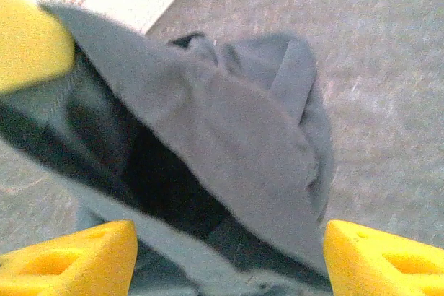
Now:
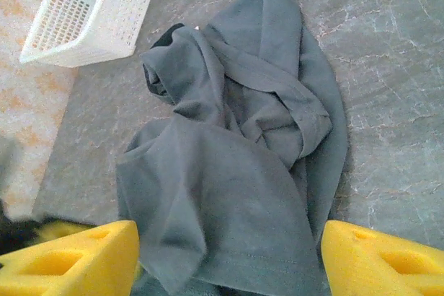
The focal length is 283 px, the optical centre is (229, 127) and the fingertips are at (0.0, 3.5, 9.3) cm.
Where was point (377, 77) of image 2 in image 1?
[365, 148]
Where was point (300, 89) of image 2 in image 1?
[299, 135]
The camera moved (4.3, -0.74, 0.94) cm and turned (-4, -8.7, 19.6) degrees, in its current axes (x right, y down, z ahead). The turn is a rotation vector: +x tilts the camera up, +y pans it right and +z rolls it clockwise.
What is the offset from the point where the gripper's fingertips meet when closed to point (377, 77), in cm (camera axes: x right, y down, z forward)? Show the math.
In image 1: (365, 148)
Lens distortion: small
With the camera's turn undone = (365, 148) rotated by (4, 8.7, -19.6) degrees = (418, 71)
Shift in x = 418 − 377 = 41 px
Pixels from centre = 418 − 229 = 189 px
Depth = (focal length × move right − pixels from centre × move ahead) ÷ shift = (283 × 4.3 − 189 × 0.94) ÷ 41 = (1216.9 − 177.66) ÷ 41 = 1039.24 ÷ 41 = 25.3 cm
Right of the camera = (x − centre x) × depth ÷ focal length = (377 − 229) × 25.3 ÷ 283 = 13.2 cm
Down from the camera = (y − centre y) × depth ÷ focal length = (77 − 127) × 25.3 ÷ 283 = -4.5 cm
From the fingertips = (right, down, depth) − fingertips = (13.2, -4.5, 25.3) − (0.0, 3.5, 9.3) = (13.2, -8.0, 16.0) cm
Would closing now pinch that exact spot? no
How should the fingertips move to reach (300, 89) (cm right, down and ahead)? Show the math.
In image 1: (299, 135)
Lens distortion: small
With the camera's turn undone = (299, 135) rotated by (4, 8.7, -19.6) degrees = (341, 83)
Shift in x = 341 − 300 = 41 px
Pixels from centre = 341 − 229 = 112 px
Depth = (focal length × move right − pixels from centre × move ahead) ÷ shift = (283 × 4.3 − 112 × 0.94) ÷ 41 = (1216.9 − 105.28) ÷ 41 = 1111.62 ÷ 41 = 27.1 cm
Right of the camera = (x − centre x) × depth ÷ focal length = (300 − 229) × 27.1 ÷ 283 = 6.8 cm
Down from the camera = (y − centre y) × depth ÷ focal length = (89 − 127) × 27.1 ÷ 283 = -3.6 cm
From the fingertips = (right, down, depth) − fingertips = (6.8, -3.6, 27.1) − (0.0, 3.5, 9.3) = (6.8, -7.1, 17.8) cm
Would closing now pinch that exact spot? no
